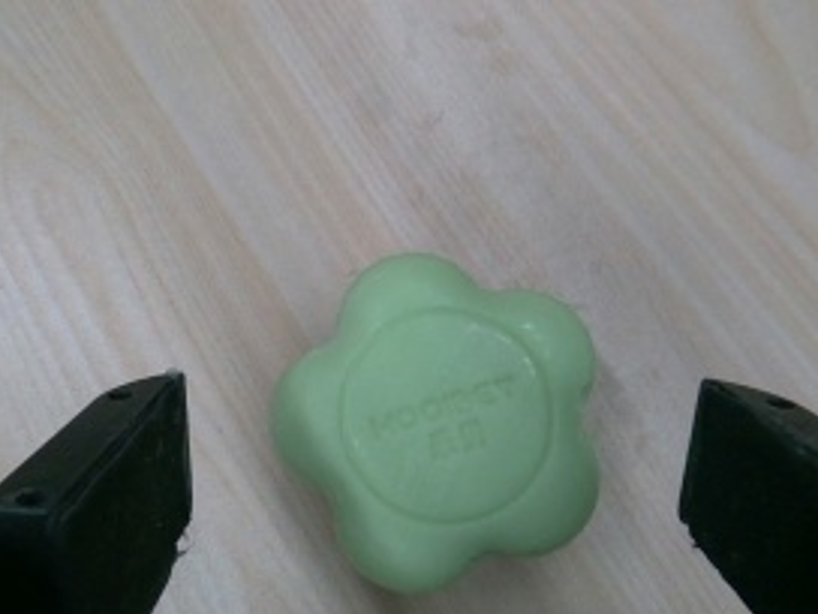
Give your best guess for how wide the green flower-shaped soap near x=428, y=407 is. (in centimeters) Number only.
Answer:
6.1
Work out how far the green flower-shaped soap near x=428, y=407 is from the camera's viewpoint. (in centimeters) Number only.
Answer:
11.9
